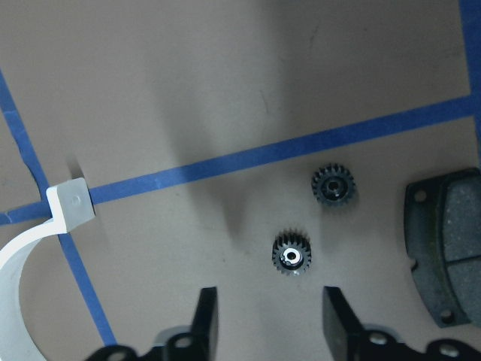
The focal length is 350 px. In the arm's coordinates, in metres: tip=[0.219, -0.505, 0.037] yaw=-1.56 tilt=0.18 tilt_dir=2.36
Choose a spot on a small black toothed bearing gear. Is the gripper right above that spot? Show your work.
Small black toothed bearing gear: at (291, 247)
Where the gripper would land: (273, 265)
Gap right in the image ≈ 0.009 m
Gap up in the image ≈ 0.012 m
Image right, in the arm's axes = (cos(yaw), sin(yaw)) = (cos(-1.56), sin(-1.56)) = (0.011, -1.000)
Image up, in the arm's axes = (-sin(yaw), cos(yaw)) = (1.000, 0.011)
Move = gap right · image right + gap up · image up = 0.009 · (0.011, -1.000) + 0.012 · (1.000, 0.011) = (0.012, -0.009) m
Goal = tip + move = (0.219, -0.505) + (0.012, -0.009) = (0.231, -0.514) m
Length of the move = √(0.012² + (-0.009)²) = 0.015 m
Lined up (within 0.02 m)? 0.015 < 0.02, so yes
